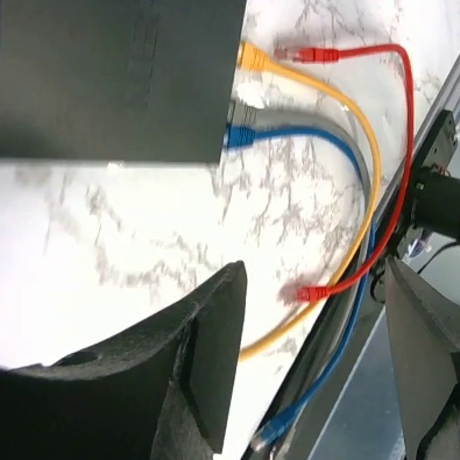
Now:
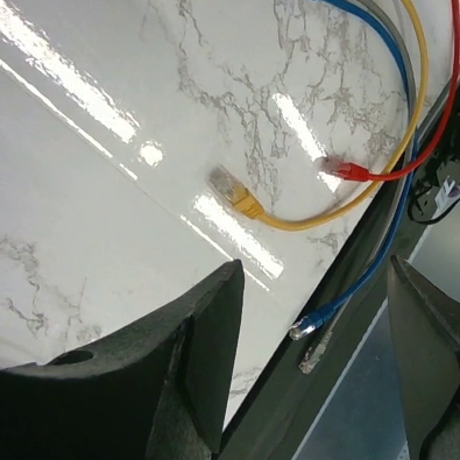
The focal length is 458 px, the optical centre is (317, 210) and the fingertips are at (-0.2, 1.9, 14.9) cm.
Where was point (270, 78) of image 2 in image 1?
[207, 230]
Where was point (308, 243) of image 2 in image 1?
[264, 359]
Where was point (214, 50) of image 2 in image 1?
[138, 230]
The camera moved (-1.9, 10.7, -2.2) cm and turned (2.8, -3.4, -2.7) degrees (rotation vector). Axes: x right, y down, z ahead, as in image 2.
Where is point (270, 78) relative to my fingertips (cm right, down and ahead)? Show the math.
Same point in image 1: (207, 230)
Lens distortion: small
Corrected for the turn = (207, 230) rotated by (-2.8, 3.4, 2.7) degrees = (234, 248)
Parallax in y = 248 - 78 = 170 px
Pixels from centre = 248 - 210 = 38 px
Depth = (focal length * move down - pixels from centre * move ahead) / parallax = (458 * 10.7 - 38 * (-2.2)) / 170 = (4900.6 - (-83.6)) / 170 = 4984.2 / 170 = 29.3 cm
Right of the camera = (x - centre x) * depth / focal length = (270 - 317) * 29.3 / 458 = -3.0 cm
Down from the camera = (y - centre y) * depth / focal length = (78 - 210) * 29.3 / 458 = -8.4 cm
Offset = (right, down, depth) - fingertips = (-3.0, -8.4, 29.3) - (-0.2, 1.9, 14.9) = (-2.8, -10.3, 14.4) cm
Is that point where the fingertips would close? no
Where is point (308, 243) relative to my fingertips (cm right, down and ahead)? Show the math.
Same point in image 1: (264, 359)
Lens distortion: small
Corrected for the turn = (264, 359) rotated by (-2.8, 3.4, 2.7) degrees = (283, 381)
Parallax in y = 381 - 243 = 138 px
Pixels from centre = 381 - 210 = 171 px
Depth = (focal length * move down - pixels from centre * move ahead) / parallax = (458 * 10.7 - 171 * (-2.2)) / 138 = (4900.6 - (-376.2)) / 138 = 5276.8 / 138 = 38.2 cm
Right of the camera = (x - centre x) * depth / focal length = (308 - 317) * 38.2 / 458 = -0.8 cm
Down from the camera = (y - centre y) * depth / focal length = (243 - 210) * 38.2 / 458 = 2.8 cm
Offset = (right, down, depth) - fingertips = (-0.8, 2.8, 38.2) - (-0.2, 1.9, 14.9) = (-0.6, 0.9, 23.3) cm
Is that point where the fingertips would close? no
